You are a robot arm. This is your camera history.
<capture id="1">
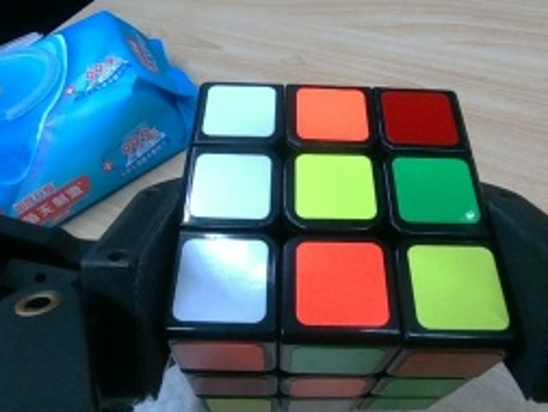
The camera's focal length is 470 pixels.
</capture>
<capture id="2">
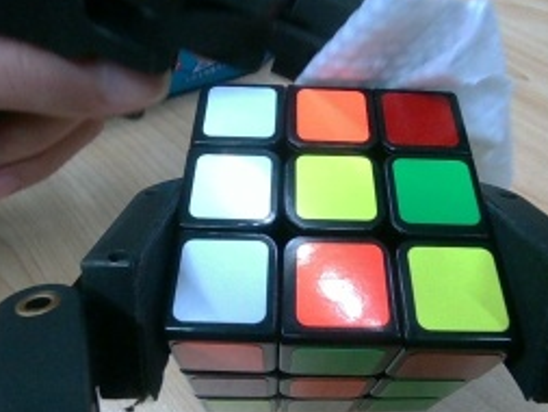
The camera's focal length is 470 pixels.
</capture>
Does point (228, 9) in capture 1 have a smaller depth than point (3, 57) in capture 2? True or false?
False.
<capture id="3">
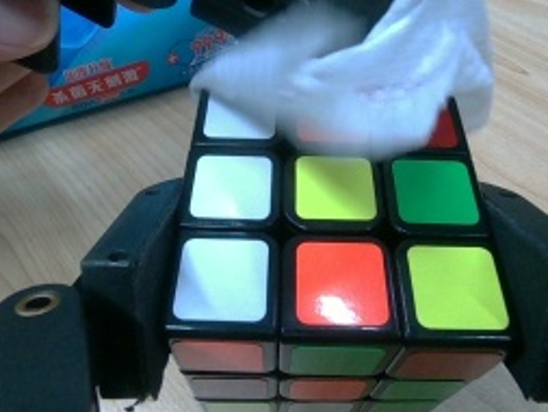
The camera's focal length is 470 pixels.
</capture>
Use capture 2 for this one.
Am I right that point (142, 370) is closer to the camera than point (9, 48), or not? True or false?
True.
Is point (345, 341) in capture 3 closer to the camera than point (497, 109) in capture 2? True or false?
True.
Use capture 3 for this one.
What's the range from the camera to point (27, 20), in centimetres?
8.3 cm.
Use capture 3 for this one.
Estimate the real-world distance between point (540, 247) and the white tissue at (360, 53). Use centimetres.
4.3 cm.
